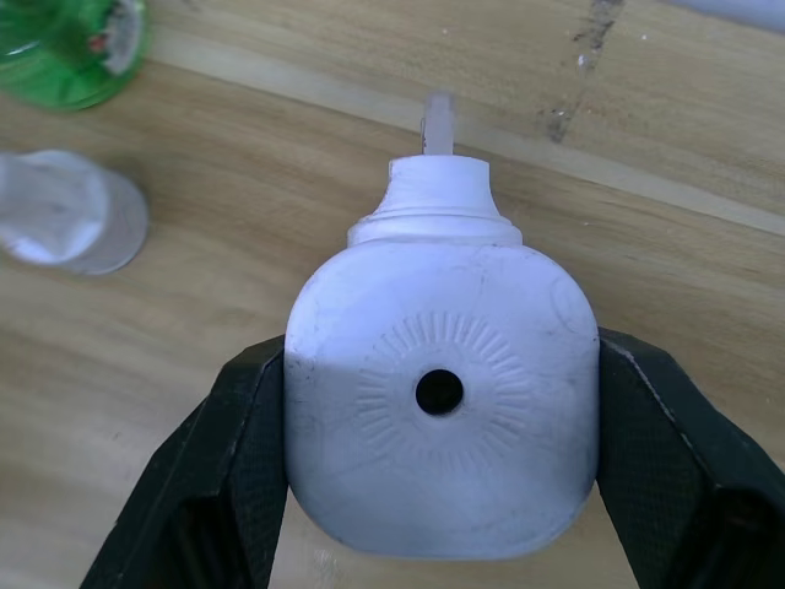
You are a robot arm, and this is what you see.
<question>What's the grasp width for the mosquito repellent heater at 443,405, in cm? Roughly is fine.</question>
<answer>About 6 cm, judging by the image.</answer>
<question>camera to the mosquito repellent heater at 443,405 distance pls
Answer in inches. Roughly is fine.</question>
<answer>That's 3 in.</answer>
